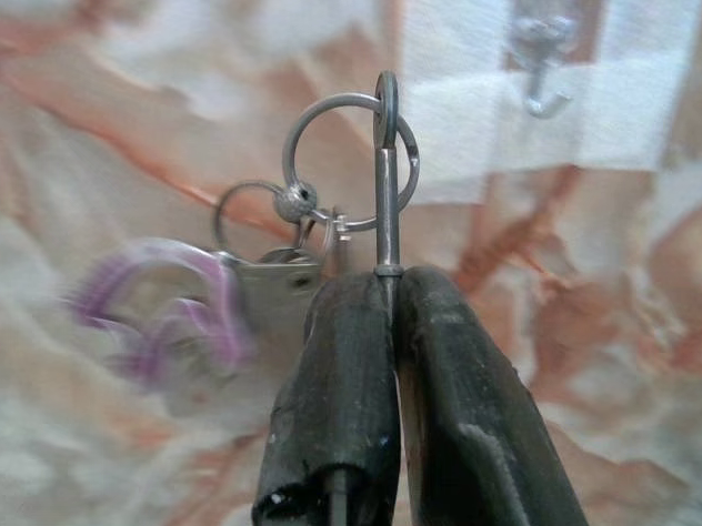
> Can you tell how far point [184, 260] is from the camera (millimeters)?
165
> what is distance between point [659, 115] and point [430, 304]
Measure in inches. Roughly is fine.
6
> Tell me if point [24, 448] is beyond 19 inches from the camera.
no
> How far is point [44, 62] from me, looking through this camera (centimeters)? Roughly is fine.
13
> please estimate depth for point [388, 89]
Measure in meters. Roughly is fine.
0.13
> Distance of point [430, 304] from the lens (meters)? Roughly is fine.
0.08
